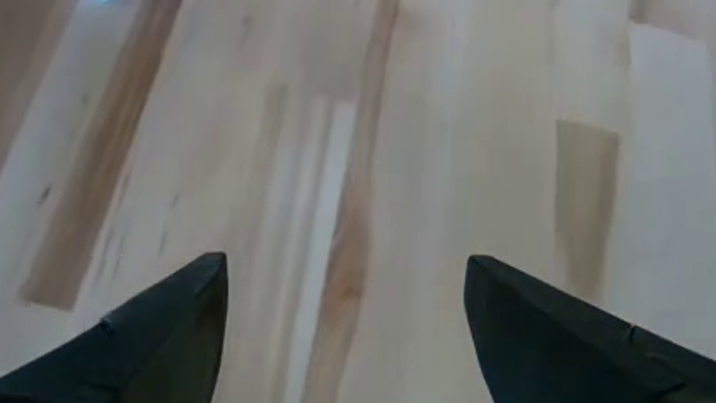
- camera-to-point (464, 222) distance: 0.242 meters
- point (689, 132) depth: 0.284 meters
- farther item, point (580, 308) vs point (394, 250): point (394, 250)
- measured depth of point (401, 248): 0.232 meters
